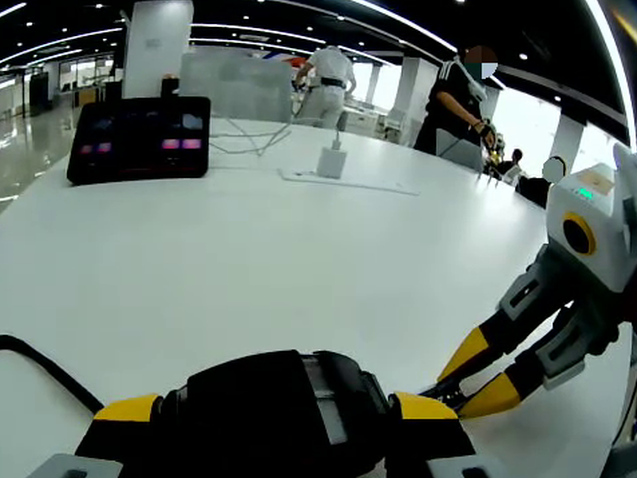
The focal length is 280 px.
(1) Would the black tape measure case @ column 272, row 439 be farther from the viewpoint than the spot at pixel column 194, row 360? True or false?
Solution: False.
